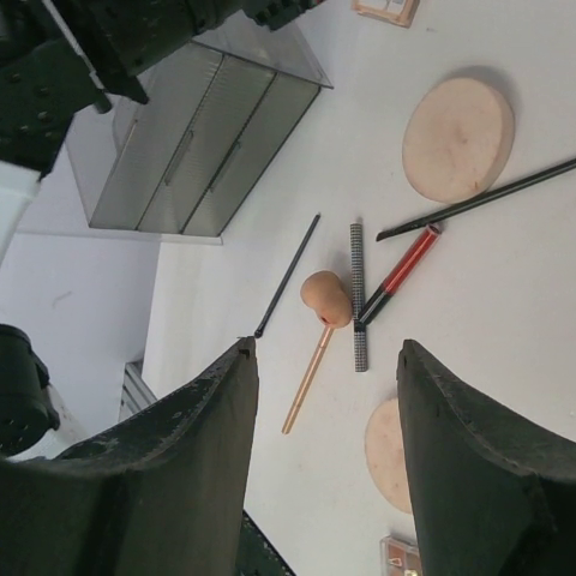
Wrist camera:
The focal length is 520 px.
As pictured, is the round peach powder disc located at (457,141) to the left or the right of the gripper fingers?
Right.

left or right: which way should the red-and-black pencil located at (425,240) move to be centred horizontally in the shot?
Left.

The round peach powder disc located at (457,141) remains still. In the picture, must the red-and-black pencil located at (425,240) travel down or up to get to it?
Up.

